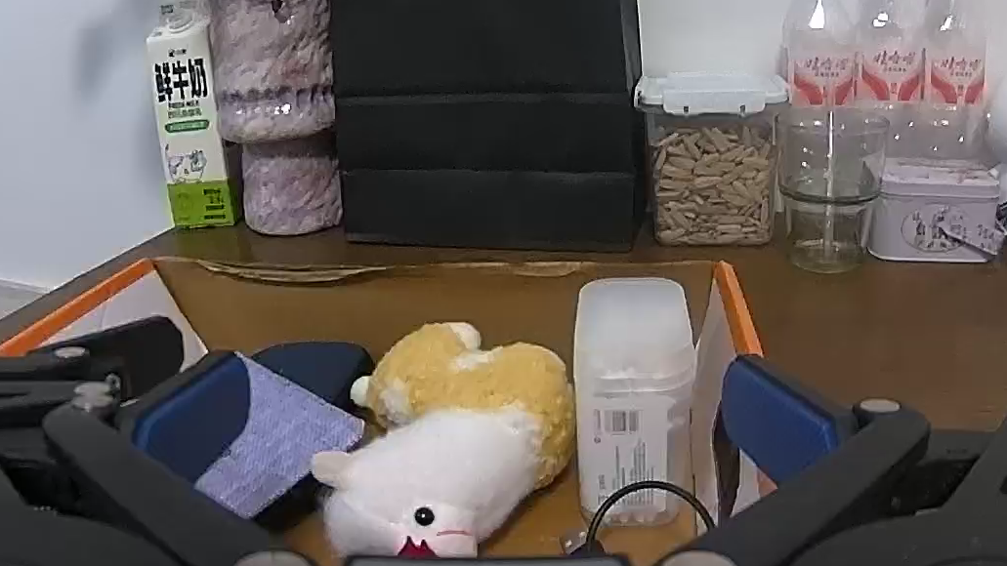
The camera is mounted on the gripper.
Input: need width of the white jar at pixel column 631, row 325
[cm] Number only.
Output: 4.2
